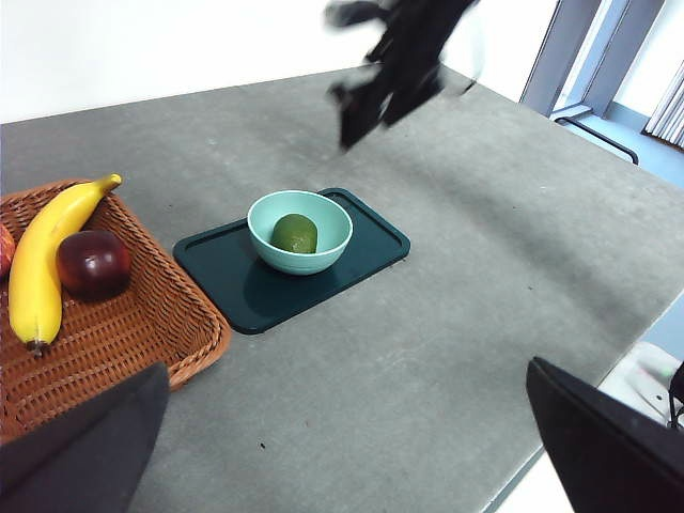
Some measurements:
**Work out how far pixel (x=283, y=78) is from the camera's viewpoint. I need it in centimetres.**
100.0 centimetres

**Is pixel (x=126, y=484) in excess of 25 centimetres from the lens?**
no

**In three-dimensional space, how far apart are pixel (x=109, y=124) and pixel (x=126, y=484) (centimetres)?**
76.8 centimetres

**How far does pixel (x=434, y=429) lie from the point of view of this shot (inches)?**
17.8 inches

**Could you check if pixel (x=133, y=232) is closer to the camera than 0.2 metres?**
no

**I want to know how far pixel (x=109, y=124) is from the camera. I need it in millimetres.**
753 millimetres

